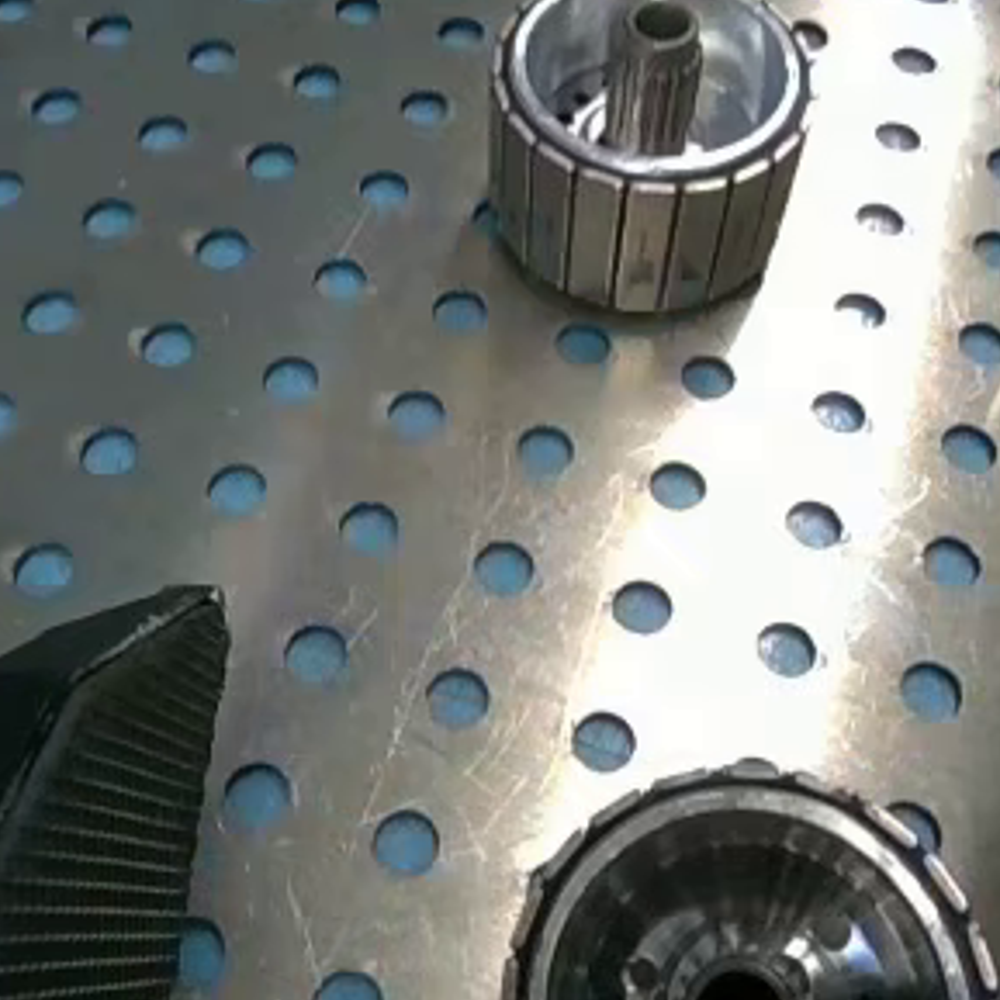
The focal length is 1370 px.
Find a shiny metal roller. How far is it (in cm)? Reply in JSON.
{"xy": [648, 81], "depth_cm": 15.3}
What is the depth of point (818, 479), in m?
0.16
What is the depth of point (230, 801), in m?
0.13
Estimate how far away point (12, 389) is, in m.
0.16
